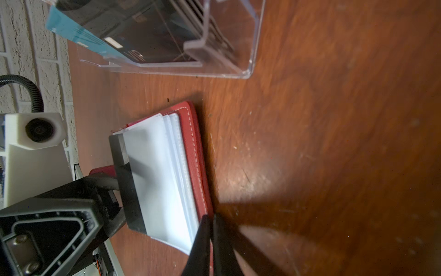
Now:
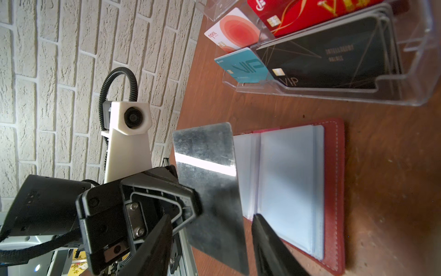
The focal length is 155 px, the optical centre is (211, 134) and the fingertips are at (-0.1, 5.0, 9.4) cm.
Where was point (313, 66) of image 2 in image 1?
[135, 34]
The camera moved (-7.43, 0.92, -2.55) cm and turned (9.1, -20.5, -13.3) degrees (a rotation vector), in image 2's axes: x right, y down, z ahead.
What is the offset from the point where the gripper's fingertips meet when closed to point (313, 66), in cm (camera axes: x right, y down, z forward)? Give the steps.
In image 1: (135, 34)
Lens distortion: small
Without the rotation = (135, 34) rotated by (-9.1, 20.5, 13.3) degrees = (217, 65)
Parallax in x = 217 − 313 = -96 px
Pixels from centre = 217 − 211 = 6 px
Depth = (focal length × move right − pixels from centre × move ahead) ÷ parallax = (155 × (-7.43) − 6 × (-2.55)) ÷ (-96) = (-1151.65 − (-15.3)) ÷ (-96) = -1136.35 ÷ (-96) = 11.8 cm
Right of the camera ≈ 7.8 cm
Down from the camera ≈ -4.9 cm
Offset = (right, down, depth) − fingertips = (7.8, -4.9, 11.8) − (-0.1, 5.0, 9.4) = (7.9, -9.9, 2.4) cm
Would closing now pinch that exact spot? no
